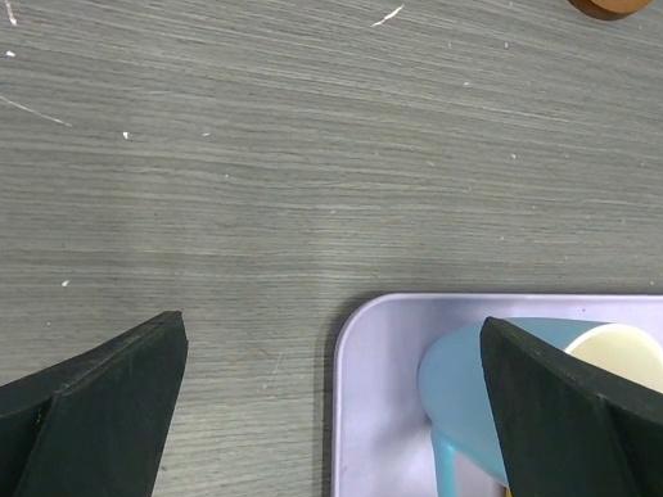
Guess how far the spot at pixel (77, 334) is from the lens.
(A) 32.7 cm (B) 22.2 cm
Answer:
B
Find the distance between the spot at pixel (25, 184) and the camera.
(A) 80.3 cm (B) 153.8 cm (C) 21.9 cm (D) 41.9 cm
Answer:
C
What distance is the spot at pixel (149, 180) from the camera at?
(A) 110.1 cm (B) 23.7 cm (C) 51.1 cm
Answer:
B
Depth to the spot at pixel (452, 211), please.
(A) 17.9 cm (B) 29.7 cm
Answer:
B
am i right that the spot at pixel (468, 302) is further from camera than the spot at pixel (243, 435)
(A) No (B) Yes
Answer:
B
please estimate depth for the spot at pixel (500, 66)
(A) 20.8 cm (B) 72.8 cm (C) 31.5 cm (D) 47.9 cm
Answer:
C
How far apart, point to point, are the spot at pixel (452, 211) and the spot at pixel (500, 66)?
(A) 4.1 cm (B) 10.0 cm (C) 2.6 cm (D) 6.4 cm
Answer:
B
